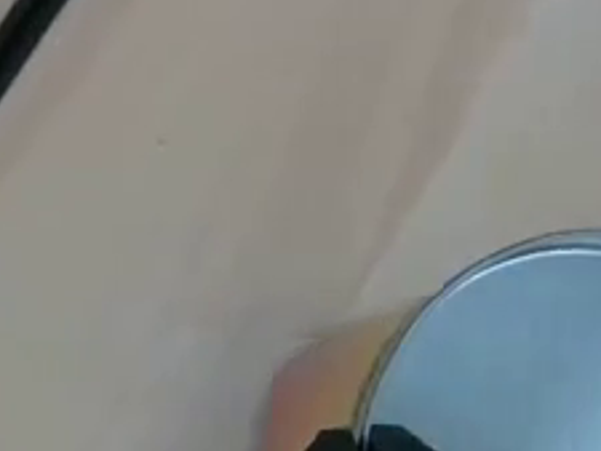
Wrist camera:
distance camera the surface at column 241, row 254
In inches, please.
8.6 inches

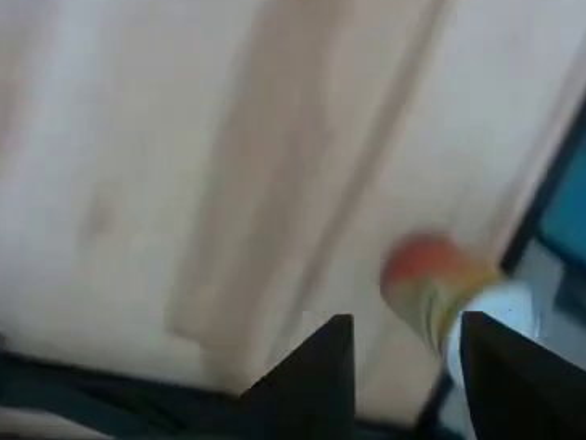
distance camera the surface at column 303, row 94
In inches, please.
12.5 inches

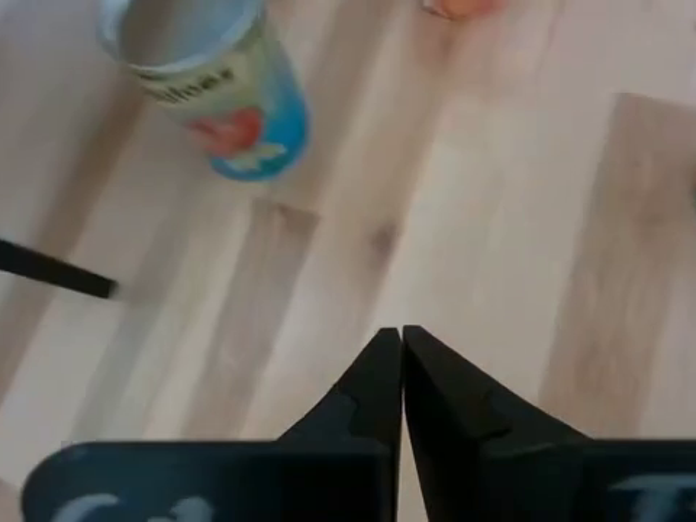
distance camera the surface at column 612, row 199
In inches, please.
9.4 inches

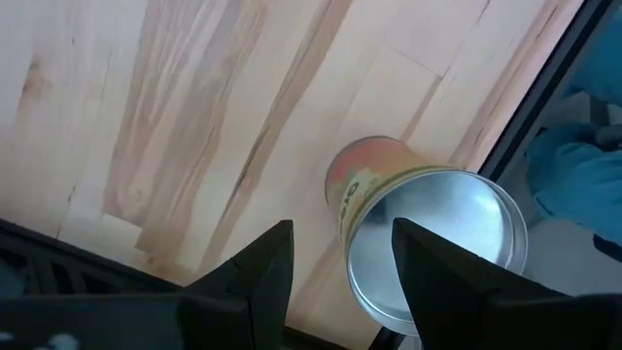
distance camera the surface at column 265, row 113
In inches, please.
7.8 inches

